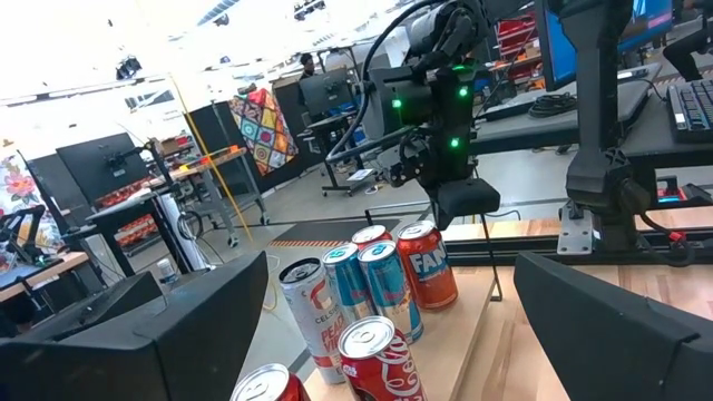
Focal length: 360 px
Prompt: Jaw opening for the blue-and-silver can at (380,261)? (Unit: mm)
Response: 49

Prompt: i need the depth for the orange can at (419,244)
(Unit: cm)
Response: 49.7

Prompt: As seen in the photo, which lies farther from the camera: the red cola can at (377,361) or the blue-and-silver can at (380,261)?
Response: blue-and-silver can

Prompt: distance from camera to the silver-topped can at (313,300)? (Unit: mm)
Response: 417

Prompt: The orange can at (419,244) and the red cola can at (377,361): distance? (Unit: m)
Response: 0.218

